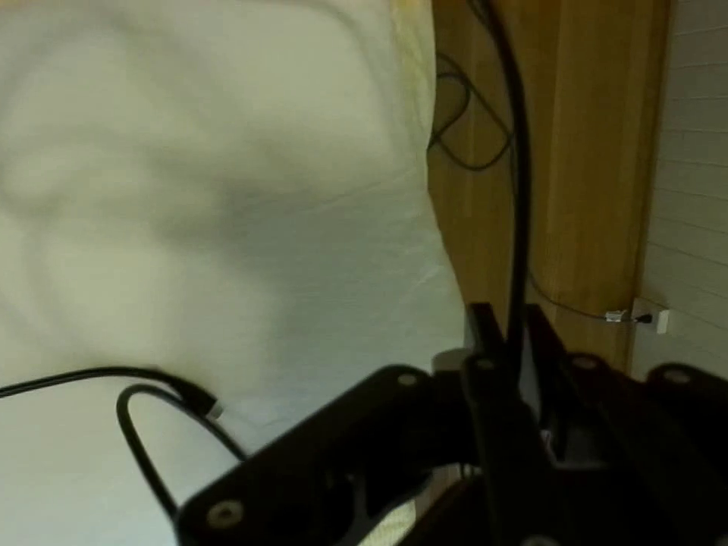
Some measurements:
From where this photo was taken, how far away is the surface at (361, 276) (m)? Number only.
0.35

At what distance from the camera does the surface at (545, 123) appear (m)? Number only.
1.42

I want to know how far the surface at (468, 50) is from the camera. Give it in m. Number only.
1.32

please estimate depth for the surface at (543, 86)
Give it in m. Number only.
1.40

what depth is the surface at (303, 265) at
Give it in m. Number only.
0.34

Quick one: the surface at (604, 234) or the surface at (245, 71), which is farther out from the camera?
surface at (604, 234)

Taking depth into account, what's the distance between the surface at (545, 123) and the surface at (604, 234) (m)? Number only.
0.38

